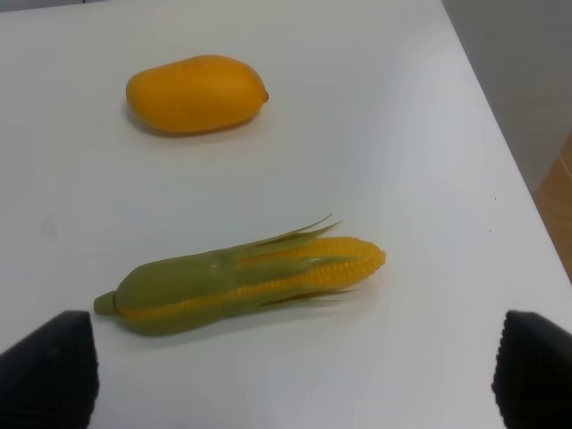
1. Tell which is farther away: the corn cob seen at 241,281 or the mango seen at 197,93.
The mango.
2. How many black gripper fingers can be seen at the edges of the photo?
Two black gripper fingers can be seen.
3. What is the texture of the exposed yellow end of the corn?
It is bumpy, with rows of small kernels.
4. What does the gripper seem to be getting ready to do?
It seems to be getting ready to pick up an item from the white surface.
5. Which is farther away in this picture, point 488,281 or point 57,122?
Point 57,122.
